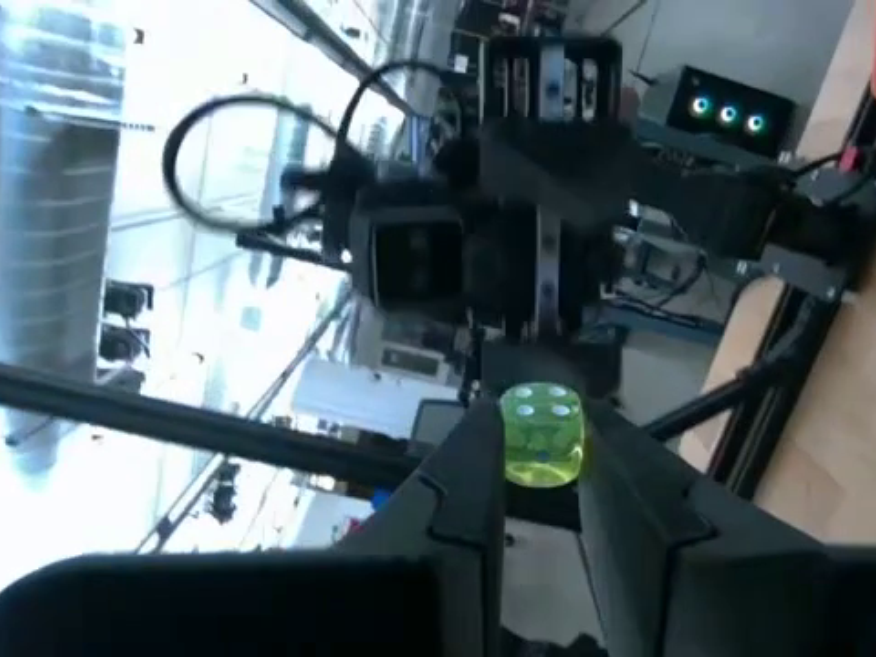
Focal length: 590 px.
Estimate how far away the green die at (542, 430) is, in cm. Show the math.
True span: about 1.9 cm
Edge pixels: (542, 382), (542, 488)
Span in pixels = 488 - 382 = 106 px
Distance = focal length * true span / span in pixels = 590 * 1.9 / 106 = 10.6 cm
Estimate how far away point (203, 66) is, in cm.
295.3
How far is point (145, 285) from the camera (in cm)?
346.8
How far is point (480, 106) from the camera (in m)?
0.231
